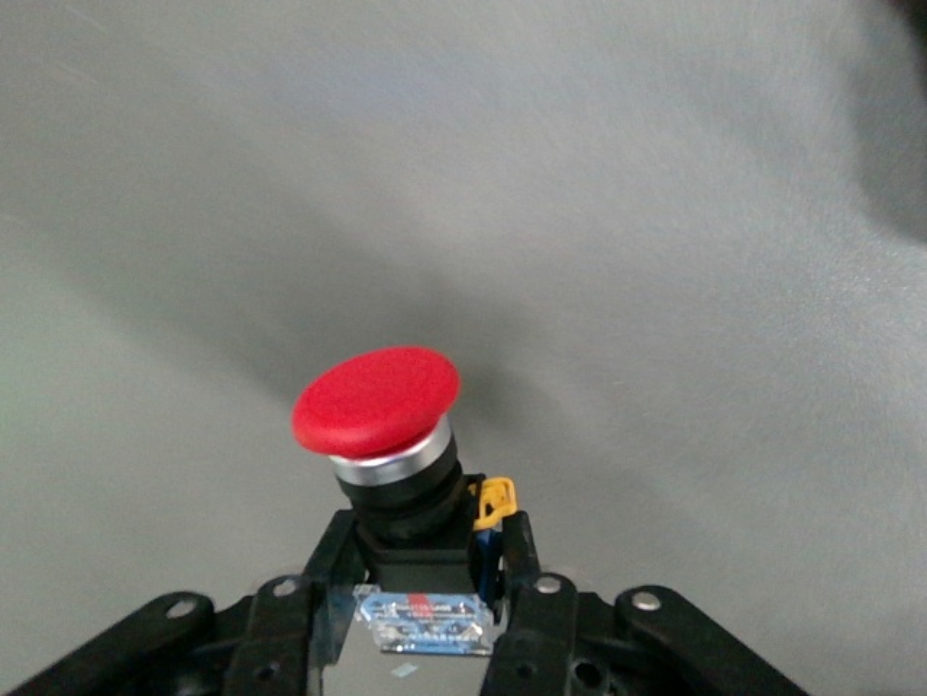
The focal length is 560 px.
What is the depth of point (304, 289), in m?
0.191
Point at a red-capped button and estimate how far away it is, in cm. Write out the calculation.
Pixel: (378, 402)
Edges: (293, 427), (458, 380)
Size in the image = √((458 - 293)² + (427 - 380)²) = 172 px
Actual size ≈ 3.8 cm
Depth = focal length × actual size / size in the image = 560 × 3.8 / 172 = 12.4 cm
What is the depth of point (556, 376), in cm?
18.2
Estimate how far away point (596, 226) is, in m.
0.160
